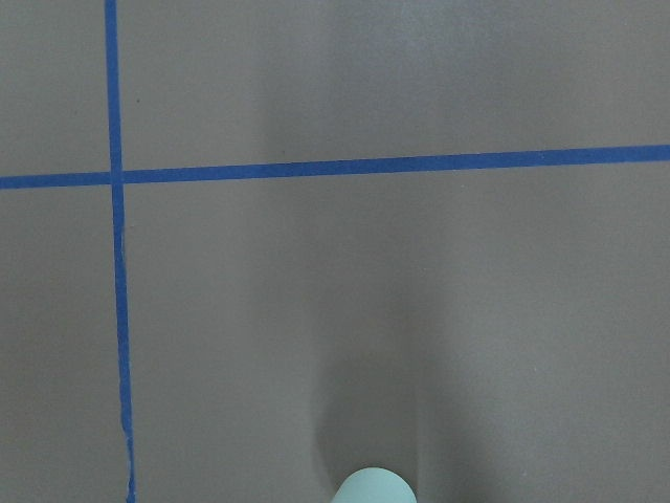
If I'm looking through this camera, how far away is the surface at (80, 308)? -> roughly 38.8 cm
How far is the surface at (293, 312) from me, looking through this camera? -> roughly 35.7 cm
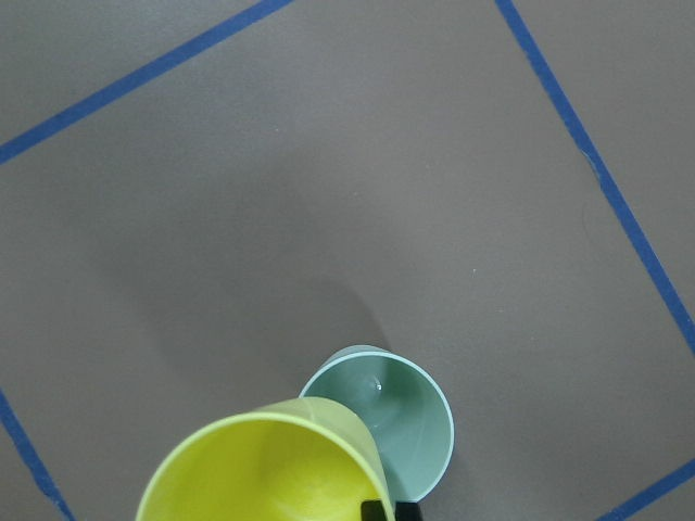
If I'm looking through this camera, how far away is the surface at (52, 503)? -> roughly 31.3 cm
How far is the surface at (81, 423) from me, looking through this camera? -> roughly 31.5 cm
